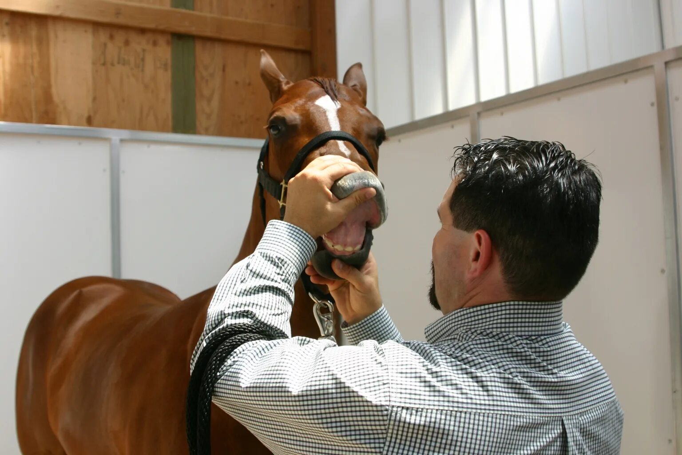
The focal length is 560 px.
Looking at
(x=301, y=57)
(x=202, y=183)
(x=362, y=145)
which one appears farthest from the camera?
(x=301, y=57)

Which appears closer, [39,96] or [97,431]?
[97,431]

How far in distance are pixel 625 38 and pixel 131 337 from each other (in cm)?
302

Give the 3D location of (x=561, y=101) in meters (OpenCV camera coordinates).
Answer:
(0.81, -0.46, 2.05)

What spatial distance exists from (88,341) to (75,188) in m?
1.04

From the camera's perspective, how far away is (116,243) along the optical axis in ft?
9.57

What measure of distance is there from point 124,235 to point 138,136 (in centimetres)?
53

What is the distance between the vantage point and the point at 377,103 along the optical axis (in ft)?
10.4

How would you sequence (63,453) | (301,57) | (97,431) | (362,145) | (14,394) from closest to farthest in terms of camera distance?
(362,145), (97,431), (63,453), (14,394), (301,57)

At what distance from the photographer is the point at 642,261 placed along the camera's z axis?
5.85ft

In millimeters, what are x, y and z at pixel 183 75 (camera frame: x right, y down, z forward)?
(-955, -920, 3393)

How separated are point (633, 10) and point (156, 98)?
2803 millimetres

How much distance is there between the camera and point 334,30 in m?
3.50

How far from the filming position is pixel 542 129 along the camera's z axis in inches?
83.0

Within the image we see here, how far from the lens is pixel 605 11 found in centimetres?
317

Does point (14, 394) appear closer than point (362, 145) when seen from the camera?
No

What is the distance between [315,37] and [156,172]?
1365 millimetres

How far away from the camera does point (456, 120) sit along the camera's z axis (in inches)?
97.9

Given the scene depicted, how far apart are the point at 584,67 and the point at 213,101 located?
217 cm

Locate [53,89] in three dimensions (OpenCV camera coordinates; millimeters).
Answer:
(-1559, -751, 3047)

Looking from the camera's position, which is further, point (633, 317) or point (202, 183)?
point (202, 183)

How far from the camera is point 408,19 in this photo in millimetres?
3070

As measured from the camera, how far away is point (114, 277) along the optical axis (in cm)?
284
